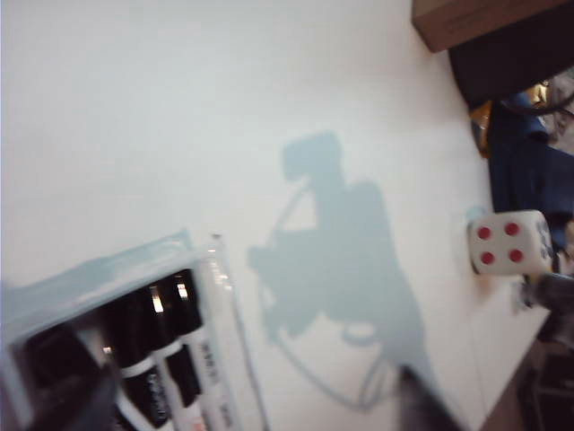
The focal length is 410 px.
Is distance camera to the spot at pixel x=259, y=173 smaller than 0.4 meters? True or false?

True.

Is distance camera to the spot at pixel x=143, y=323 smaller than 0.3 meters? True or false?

True.

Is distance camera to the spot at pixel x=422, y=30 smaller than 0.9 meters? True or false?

True.

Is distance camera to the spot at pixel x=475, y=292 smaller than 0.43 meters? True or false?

False.

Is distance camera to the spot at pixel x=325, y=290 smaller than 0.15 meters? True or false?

False.

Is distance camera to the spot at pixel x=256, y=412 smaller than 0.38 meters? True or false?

True.

